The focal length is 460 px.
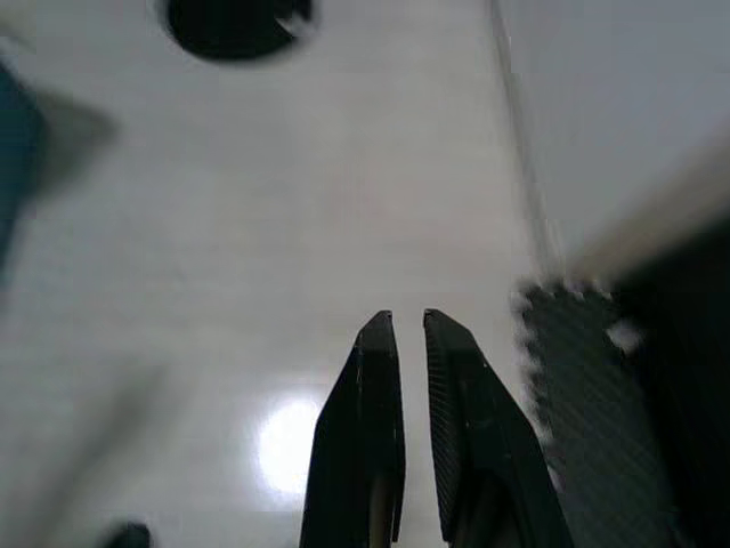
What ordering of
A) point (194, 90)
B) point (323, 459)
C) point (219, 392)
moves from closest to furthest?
point (323, 459) < point (219, 392) < point (194, 90)

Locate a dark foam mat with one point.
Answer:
[594,377]

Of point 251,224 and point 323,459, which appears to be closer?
point 323,459

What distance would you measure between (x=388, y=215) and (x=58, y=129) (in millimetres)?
645

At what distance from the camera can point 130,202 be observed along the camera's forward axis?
84.6 centimetres

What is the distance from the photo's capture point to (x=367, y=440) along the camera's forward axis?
0.07 metres

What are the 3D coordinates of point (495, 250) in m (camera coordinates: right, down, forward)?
(0.233, -0.033, 0.825)

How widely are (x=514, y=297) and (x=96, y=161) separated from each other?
0.80 metres

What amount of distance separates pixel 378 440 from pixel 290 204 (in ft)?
2.63

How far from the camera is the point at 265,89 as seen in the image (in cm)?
92.7

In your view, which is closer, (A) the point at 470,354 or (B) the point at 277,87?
(A) the point at 470,354

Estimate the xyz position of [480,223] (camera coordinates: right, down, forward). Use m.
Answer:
(0.210, -0.083, 0.838)

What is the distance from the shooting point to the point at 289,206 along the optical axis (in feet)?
2.77

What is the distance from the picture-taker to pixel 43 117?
874 mm

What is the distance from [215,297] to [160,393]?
0.18 meters

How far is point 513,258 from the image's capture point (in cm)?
82.4

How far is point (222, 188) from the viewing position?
2.805 feet

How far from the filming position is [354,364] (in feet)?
0.27
